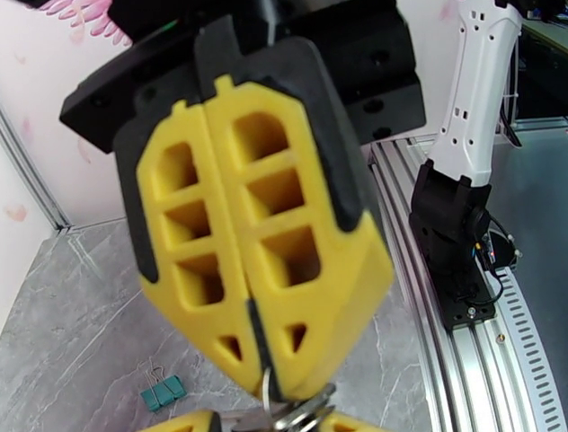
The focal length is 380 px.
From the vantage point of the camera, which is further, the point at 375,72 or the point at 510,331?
the point at 510,331

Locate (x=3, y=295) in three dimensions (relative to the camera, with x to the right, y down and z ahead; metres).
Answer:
(-0.564, 0.152, 0.582)

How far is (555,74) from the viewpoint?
2.227 m

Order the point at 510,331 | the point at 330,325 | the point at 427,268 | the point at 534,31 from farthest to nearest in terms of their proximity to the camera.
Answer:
the point at 534,31 → the point at 427,268 → the point at 510,331 → the point at 330,325

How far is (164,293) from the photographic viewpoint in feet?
0.248

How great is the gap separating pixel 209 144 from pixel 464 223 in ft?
1.153

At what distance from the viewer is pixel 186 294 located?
74mm

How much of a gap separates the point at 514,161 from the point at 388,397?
49.3cm

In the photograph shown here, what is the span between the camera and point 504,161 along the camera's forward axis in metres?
0.596

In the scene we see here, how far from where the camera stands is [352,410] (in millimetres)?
347

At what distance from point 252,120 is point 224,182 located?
0.013 m

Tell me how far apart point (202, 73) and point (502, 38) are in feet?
1.088

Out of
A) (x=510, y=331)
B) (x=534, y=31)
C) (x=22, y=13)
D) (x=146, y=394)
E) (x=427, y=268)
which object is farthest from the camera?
(x=534, y=31)

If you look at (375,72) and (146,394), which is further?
(146,394)

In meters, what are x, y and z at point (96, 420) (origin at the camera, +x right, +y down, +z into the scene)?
(-0.240, 0.262, 0.384)

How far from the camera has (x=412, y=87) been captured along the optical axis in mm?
100

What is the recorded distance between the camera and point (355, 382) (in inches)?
14.65

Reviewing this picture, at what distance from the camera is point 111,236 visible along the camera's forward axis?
2.230 ft

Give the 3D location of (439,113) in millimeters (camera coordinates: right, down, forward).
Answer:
(308, -203, 675)

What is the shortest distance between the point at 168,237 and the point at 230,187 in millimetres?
18

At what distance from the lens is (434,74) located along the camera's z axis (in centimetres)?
62.4

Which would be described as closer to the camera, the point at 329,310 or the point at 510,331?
the point at 329,310

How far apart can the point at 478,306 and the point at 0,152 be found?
923mm
